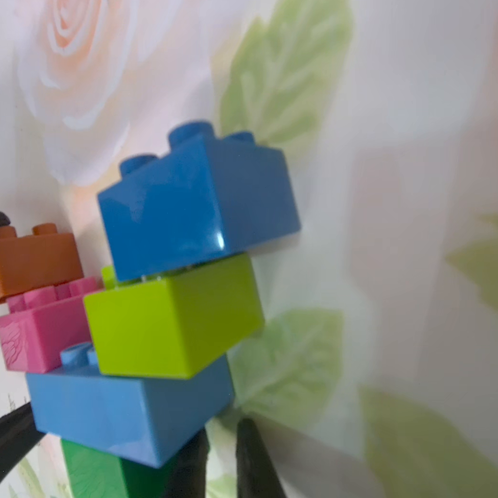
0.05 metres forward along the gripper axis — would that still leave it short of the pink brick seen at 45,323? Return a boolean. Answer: false
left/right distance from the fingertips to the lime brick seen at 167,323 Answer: 13 millimetres to the left.
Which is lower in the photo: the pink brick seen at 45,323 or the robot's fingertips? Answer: The robot's fingertips.
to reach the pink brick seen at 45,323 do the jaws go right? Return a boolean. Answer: false
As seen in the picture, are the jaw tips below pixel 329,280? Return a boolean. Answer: True.
